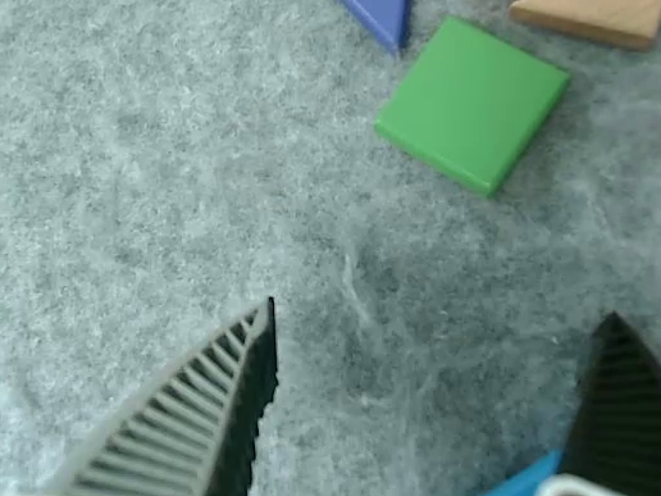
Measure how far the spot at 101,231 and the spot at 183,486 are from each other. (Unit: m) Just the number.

0.112

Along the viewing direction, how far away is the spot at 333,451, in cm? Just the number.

14.6

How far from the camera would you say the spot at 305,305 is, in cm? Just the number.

15.5

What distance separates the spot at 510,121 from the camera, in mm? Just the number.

140

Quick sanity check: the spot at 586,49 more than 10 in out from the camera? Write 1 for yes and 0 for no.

0

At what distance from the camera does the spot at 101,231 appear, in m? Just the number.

0.174

